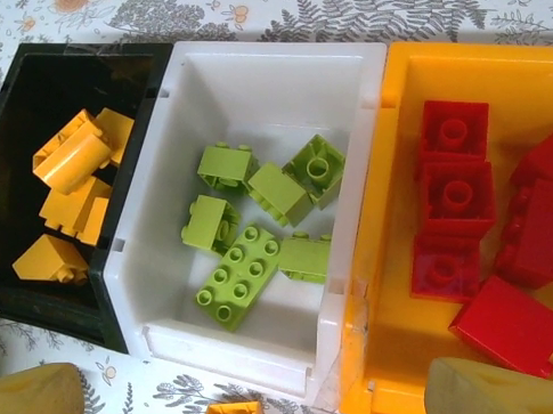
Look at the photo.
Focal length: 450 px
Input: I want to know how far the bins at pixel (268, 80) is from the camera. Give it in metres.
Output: Close to 0.259 metres.
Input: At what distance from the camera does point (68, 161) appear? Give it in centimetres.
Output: 26.9 centimetres from the camera.
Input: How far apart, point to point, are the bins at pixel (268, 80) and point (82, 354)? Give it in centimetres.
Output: Roughly 21.8 centimetres in a straight line.
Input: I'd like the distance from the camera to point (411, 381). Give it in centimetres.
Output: Around 20.9 centimetres.
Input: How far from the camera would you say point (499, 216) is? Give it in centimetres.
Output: Roughly 25.6 centimetres.
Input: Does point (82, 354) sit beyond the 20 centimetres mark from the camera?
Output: yes
